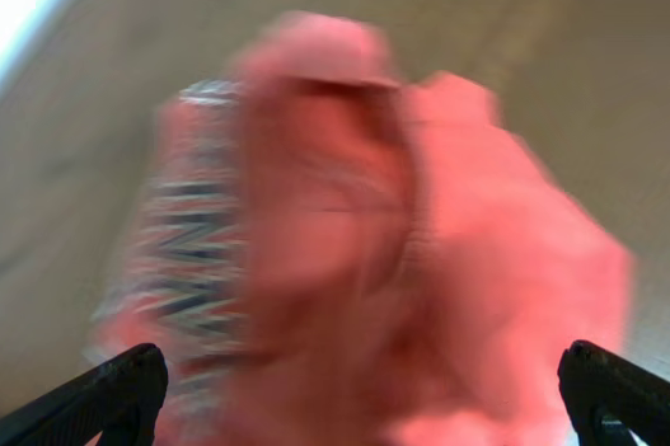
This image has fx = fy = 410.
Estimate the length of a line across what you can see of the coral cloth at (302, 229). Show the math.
Real size ≈ 26.3 cm
Edge pixels: (134, 229), (603, 229)
Size in the image = 603 - 134 = 469 px
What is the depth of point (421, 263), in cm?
18.5
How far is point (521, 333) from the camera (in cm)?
17.0
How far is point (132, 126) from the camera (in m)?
0.28
